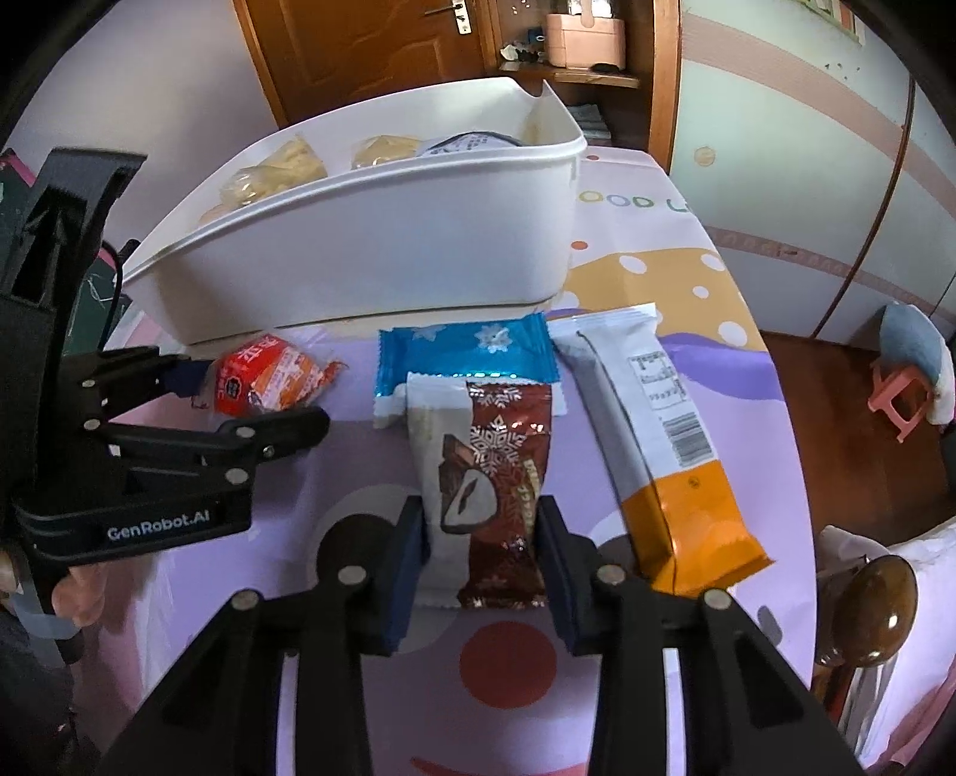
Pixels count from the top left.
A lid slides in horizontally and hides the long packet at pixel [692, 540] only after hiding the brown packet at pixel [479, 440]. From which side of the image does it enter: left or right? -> left
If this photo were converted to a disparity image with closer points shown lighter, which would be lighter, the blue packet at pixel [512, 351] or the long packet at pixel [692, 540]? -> the long packet
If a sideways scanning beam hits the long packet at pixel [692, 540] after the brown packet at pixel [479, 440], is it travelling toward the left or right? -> right
